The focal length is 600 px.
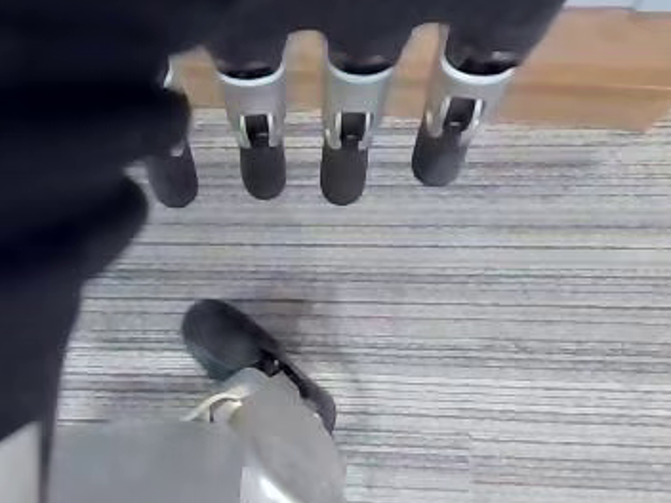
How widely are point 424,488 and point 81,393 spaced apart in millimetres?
349

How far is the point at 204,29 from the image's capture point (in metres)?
0.078

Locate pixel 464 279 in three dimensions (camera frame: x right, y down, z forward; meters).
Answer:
(0.130, 0.028, 0.640)

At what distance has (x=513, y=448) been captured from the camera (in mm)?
599

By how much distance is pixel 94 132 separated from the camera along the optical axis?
2.46 inches

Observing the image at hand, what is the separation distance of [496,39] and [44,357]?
0.098 m

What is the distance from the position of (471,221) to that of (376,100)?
513 mm

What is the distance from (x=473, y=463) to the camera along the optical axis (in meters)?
0.594

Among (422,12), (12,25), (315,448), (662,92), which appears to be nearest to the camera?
(12,25)

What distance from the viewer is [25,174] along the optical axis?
58mm

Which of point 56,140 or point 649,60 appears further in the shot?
point 649,60

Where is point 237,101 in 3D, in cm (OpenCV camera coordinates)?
(-2.6, -3.9, 15.6)

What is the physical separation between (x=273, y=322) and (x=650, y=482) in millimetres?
377

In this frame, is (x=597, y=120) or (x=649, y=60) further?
(x=597, y=120)

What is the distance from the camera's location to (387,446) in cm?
59.4

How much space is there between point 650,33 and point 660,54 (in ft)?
0.108

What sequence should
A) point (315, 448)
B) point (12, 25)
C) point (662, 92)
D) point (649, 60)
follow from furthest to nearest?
1. point (662, 92)
2. point (649, 60)
3. point (315, 448)
4. point (12, 25)

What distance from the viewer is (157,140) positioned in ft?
0.239

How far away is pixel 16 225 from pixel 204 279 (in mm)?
580

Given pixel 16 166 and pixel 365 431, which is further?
pixel 365 431

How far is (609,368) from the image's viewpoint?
62.1cm

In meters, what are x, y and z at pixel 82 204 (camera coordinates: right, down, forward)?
(-0.029, -0.005, 0.065)

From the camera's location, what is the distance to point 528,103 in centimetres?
64.5
